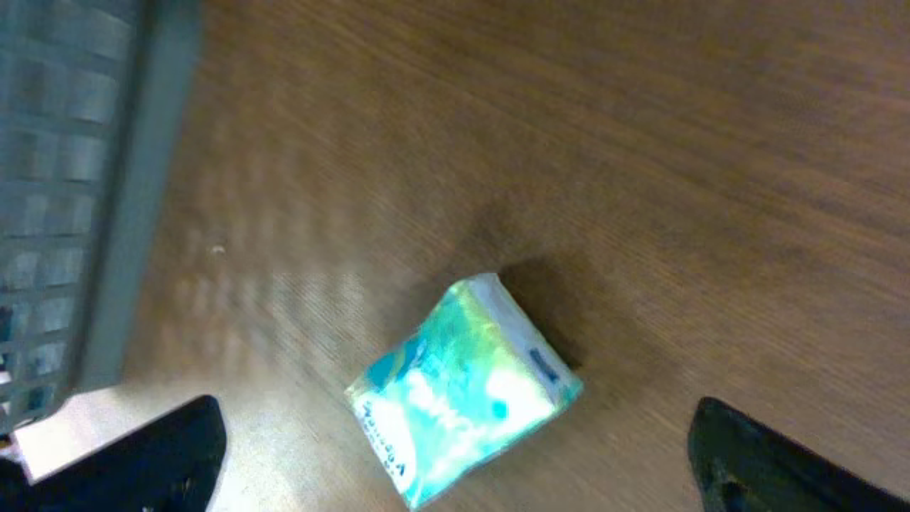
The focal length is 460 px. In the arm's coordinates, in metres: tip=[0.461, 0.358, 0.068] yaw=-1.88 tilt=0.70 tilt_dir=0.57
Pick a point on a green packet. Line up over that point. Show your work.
Green packet: pixel (475, 383)
Where the gripper would land: (544, 370)
Offset right in the image ~ -0.019 m
Offset up in the image ~ -0.005 m
Image right, in the arm's axes = (cos(yaw), sin(yaw)) = (cos(-1.88), sin(-1.88)) = (-0.304, -0.953)
Image up, in the arm's axes = (-sin(yaw), cos(yaw)) = (0.953, -0.304)
Move = offset right * image right + offset up * image up = -0.019 * (-0.304, -0.953) + (-0.005) * (0.953, -0.304) = (0.001, 0.020) m
Goal = tip + move = (0.461, 0.358) + (0.001, 0.020) = (0.462, 0.378) m
Distance to move = sqrt(0.001**2 + 0.020**2) = 0.02002 m
Already lined up (within 0.02 m)? 0.02002 >= 0.02, so no
